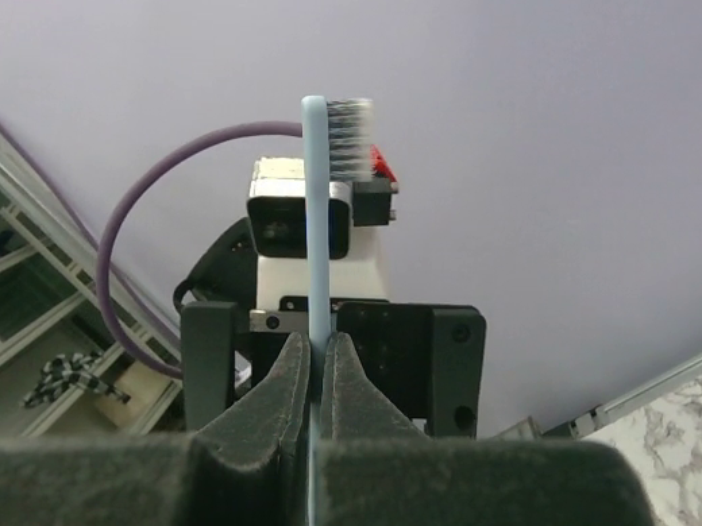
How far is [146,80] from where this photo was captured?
2.062 ft

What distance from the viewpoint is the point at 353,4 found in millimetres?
564

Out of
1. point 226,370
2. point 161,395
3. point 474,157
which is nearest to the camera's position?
point 226,370

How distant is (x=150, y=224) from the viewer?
2.300 ft

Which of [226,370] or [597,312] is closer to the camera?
[226,370]

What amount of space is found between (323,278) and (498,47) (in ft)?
1.660

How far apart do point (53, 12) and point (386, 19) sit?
1.279ft

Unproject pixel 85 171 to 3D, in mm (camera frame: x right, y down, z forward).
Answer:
(-347, -119, 689)

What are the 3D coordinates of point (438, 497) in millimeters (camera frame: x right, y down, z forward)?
(5, 14, 31)

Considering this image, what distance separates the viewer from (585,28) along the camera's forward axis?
0.545 metres

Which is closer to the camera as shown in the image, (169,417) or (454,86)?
(454,86)

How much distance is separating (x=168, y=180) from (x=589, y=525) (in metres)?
0.696

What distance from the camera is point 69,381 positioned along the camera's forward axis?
7.486ft

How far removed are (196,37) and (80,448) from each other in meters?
0.647

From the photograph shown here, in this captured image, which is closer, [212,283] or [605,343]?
[212,283]

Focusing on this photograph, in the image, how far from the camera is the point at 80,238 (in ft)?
2.341

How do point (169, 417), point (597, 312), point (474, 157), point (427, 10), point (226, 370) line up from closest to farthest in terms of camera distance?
point (226, 370)
point (427, 10)
point (474, 157)
point (597, 312)
point (169, 417)

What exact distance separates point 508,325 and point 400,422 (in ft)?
2.085

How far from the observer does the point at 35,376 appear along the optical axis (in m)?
2.280

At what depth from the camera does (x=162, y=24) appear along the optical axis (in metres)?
0.601

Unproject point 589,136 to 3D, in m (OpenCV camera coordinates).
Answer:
(0.261, -0.138, 0.583)

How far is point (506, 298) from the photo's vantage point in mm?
670

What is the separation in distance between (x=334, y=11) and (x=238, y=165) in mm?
206
